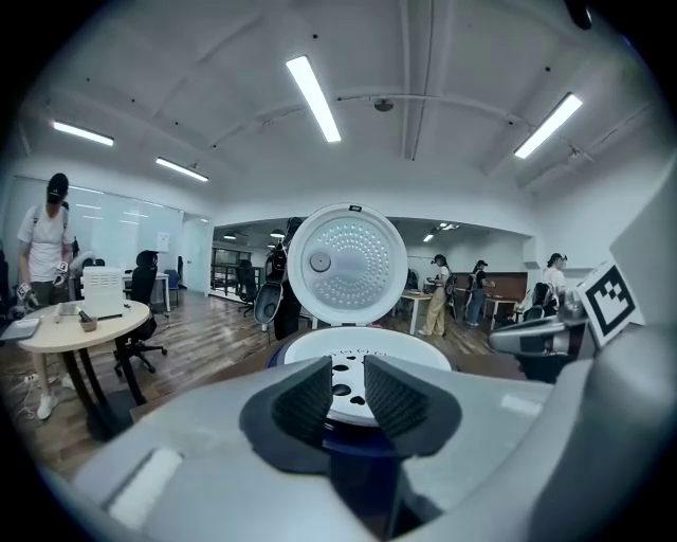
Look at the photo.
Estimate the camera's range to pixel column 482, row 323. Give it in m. 3.25 m
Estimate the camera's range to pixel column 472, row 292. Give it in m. 3.24 m
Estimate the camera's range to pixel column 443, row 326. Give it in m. 2.71 m
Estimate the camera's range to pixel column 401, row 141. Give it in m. 2.27 m
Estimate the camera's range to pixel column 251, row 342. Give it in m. 1.93 m
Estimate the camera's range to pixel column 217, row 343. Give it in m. 1.71 m
